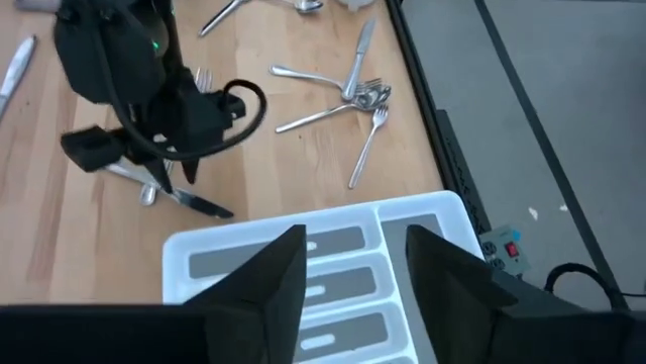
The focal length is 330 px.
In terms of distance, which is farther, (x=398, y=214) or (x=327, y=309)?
(x=398, y=214)

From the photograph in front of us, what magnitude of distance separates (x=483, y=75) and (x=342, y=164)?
171.1 cm

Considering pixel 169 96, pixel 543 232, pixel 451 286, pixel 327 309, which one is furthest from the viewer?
pixel 543 232

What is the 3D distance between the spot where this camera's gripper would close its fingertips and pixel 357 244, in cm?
33.8

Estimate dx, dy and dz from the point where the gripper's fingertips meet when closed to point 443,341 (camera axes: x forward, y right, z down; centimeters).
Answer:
(-3.0, 1.9, 2.0)

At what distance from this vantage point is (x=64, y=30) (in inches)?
8.32

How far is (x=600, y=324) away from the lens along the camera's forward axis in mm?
40

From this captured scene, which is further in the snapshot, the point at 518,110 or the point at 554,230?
the point at 518,110

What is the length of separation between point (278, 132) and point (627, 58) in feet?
8.767

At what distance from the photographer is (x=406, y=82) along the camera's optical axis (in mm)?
585

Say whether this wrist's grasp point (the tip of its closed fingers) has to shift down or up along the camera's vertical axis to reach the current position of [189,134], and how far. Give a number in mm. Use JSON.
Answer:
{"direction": "up", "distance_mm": 63}

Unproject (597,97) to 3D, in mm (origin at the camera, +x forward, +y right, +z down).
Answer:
(1907, 1611, -509)

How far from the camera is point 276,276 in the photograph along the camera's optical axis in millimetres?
71

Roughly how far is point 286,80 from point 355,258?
1.039ft

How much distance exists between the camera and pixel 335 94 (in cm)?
55.4

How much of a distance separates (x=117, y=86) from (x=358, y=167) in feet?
1.114

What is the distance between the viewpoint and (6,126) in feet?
1.473

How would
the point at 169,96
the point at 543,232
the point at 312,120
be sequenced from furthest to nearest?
the point at 543,232, the point at 312,120, the point at 169,96

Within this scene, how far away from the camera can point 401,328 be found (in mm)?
388

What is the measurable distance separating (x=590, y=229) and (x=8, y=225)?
201.9 centimetres

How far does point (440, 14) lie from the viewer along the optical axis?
2002 millimetres

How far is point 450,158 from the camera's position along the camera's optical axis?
0.517 meters

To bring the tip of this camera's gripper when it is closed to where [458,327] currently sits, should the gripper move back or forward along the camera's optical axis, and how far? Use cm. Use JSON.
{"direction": "back", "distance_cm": 3.7}

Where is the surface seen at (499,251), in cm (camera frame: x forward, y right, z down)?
(74.2, 40.0, 15.3)

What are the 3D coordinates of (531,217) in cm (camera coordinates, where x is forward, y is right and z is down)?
(151.8, 97.1, 15.8)

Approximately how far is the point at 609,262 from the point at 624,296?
14.8 centimetres

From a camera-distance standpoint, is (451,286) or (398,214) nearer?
(451,286)
